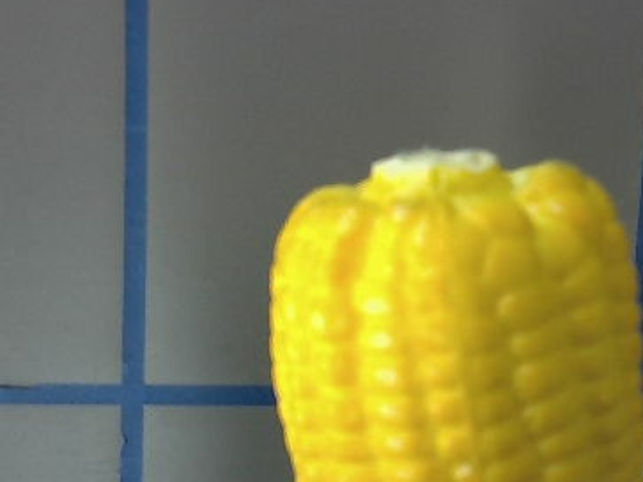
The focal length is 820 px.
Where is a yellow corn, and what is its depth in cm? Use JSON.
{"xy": [457, 316], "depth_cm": 9.6}
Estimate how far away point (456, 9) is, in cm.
37.7
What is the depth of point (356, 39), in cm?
37.3
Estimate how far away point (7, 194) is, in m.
0.36
